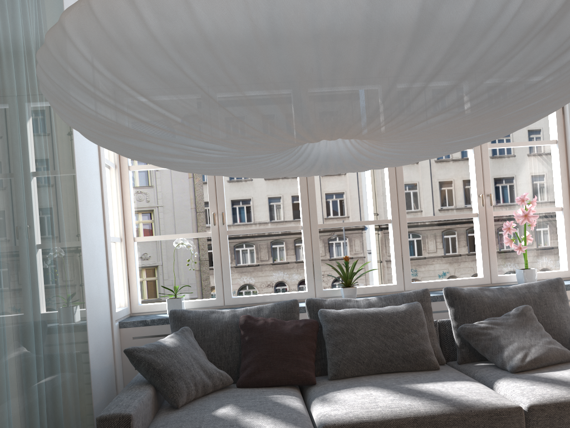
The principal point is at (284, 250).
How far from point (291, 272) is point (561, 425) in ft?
185

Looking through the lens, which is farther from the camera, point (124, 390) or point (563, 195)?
point (563, 195)

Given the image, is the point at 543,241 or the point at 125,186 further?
the point at 543,241

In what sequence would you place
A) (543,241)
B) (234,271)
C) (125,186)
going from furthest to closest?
(234,271) > (543,241) > (125,186)

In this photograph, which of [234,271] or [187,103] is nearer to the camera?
[187,103]

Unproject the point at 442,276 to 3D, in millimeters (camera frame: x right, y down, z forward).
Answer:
(16351, 2653, 51003)

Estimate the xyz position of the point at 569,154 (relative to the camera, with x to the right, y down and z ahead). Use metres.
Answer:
(2.22, -0.76, 3.85)

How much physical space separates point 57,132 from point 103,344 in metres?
1.25

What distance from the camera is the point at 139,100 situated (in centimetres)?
96

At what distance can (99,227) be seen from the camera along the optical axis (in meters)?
3.05

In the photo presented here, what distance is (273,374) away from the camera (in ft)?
9.11

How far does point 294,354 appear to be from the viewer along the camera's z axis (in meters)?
2.84

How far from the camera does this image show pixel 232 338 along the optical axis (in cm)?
298

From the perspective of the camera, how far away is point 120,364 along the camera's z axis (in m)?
3.28

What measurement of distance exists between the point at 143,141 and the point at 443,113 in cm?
71

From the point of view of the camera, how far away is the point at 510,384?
2.54 metres

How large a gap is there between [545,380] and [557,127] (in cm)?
228

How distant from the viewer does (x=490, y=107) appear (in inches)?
41.9

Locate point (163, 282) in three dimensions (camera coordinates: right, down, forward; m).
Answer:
(-14.84, 3.80, 60.05)

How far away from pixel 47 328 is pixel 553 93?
2081mm

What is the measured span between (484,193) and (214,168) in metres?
2.98

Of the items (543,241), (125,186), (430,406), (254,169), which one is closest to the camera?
(254,169)

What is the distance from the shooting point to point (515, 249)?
368 cm
